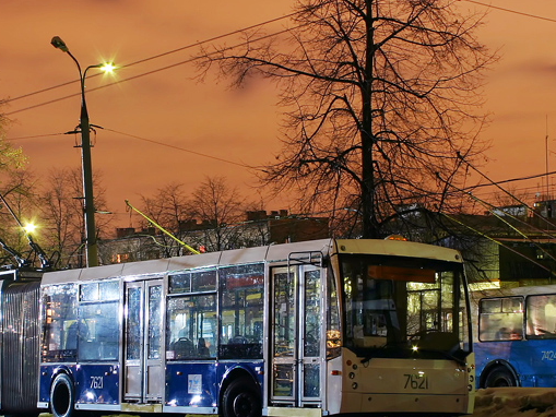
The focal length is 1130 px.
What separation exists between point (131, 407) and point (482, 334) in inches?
459

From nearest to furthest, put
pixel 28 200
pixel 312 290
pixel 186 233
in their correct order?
pixel 312 290
pixel 28 200
pixel 186 233

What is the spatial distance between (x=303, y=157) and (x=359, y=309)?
8289 millimetres

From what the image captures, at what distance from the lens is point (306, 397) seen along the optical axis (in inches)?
667

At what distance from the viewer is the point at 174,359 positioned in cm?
1975

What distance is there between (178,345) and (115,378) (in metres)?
2.12

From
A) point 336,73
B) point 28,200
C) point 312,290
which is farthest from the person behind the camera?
point 28,200

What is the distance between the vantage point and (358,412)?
1631 centimetres

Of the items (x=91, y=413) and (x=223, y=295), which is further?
(x=91, y=413)

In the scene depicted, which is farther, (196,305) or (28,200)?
(28,200)

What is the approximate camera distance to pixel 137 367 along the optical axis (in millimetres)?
20602

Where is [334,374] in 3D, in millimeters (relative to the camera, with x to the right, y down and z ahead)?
(825, 2424, 16462)

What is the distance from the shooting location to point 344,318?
654 inches

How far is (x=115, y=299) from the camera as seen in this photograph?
839 inches

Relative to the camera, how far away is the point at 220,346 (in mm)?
18749

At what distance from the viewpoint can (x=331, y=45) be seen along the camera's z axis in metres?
24.6

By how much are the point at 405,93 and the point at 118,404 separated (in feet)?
29.9

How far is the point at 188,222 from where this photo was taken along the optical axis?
60661 millimetres

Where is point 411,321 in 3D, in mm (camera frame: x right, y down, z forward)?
(2001, 1702, 17097)

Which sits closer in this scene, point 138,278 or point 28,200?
point 138,278

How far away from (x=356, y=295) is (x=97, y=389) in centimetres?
706

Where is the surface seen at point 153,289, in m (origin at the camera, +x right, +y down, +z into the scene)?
(-2.26, 1.48, 20.44)

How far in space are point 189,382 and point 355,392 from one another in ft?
13.2
